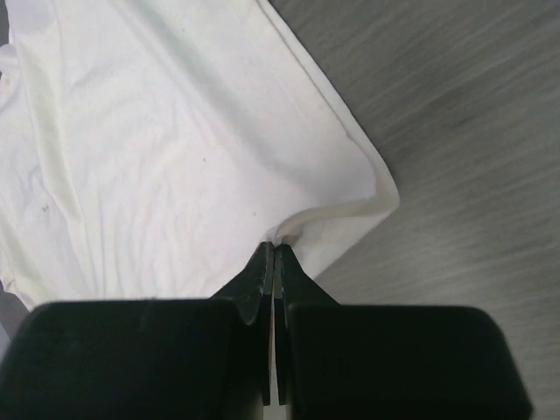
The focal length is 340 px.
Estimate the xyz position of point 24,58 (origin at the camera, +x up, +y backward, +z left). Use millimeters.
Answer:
(170, -381, 289)

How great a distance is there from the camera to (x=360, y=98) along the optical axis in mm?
217

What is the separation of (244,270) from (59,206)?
42.4 centimetres

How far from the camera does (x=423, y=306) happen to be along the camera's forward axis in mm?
35

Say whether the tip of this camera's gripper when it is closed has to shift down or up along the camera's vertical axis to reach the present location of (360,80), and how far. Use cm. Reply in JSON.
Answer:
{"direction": "up", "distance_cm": 9.9}

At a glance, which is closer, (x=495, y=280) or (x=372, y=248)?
(x=495, y=280)

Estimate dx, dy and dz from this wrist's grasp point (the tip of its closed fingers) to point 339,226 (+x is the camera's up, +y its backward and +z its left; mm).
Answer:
(6, -98, -45)

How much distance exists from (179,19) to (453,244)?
259mm

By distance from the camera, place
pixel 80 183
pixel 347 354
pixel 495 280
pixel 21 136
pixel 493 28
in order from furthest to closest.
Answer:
pixel 21 136, pixel 80 183, pixel 495 280, pixel 493 28, pixel 347 354

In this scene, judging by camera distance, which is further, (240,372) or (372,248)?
(372,248)

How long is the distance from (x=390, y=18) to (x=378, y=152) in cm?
7.8

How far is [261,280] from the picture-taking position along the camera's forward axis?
98mm

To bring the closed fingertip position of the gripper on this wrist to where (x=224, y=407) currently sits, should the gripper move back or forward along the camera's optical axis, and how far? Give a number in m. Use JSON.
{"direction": "back", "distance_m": 0.107}

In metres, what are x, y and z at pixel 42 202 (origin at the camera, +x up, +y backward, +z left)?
(0.009, -0.450, 0.317)

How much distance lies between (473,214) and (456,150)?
0.040m

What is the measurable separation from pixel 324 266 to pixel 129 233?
22.9 cm

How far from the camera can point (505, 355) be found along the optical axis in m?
0.032

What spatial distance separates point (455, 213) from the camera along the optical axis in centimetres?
20.9

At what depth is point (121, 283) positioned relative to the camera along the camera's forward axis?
410 millimetres

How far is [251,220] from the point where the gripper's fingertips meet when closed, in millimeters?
140

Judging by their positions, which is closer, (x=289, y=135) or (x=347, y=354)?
(x=347, y=354)

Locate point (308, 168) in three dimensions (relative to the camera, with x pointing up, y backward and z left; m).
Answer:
(0.030, -0.248, -0.020)

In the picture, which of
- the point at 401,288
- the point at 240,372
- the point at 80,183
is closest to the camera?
the point at 240,372

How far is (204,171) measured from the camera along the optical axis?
0.297 m

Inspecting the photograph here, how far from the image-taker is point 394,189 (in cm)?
22.2

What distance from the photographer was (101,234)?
402 mm

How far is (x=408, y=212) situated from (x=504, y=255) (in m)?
0.060
